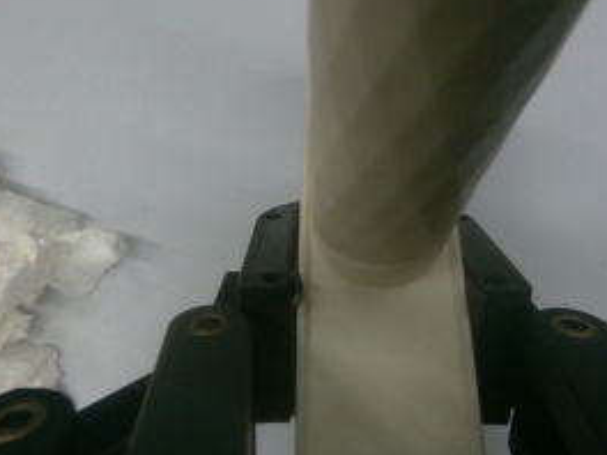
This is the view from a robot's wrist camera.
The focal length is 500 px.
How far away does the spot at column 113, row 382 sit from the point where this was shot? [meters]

0.163 m

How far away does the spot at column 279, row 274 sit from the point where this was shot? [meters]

0.083 m

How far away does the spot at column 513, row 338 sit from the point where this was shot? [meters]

0.077 m

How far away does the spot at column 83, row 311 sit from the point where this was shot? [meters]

0.174 m

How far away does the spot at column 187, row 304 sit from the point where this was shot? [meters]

0.173 m

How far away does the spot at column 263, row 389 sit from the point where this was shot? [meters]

0.083 m

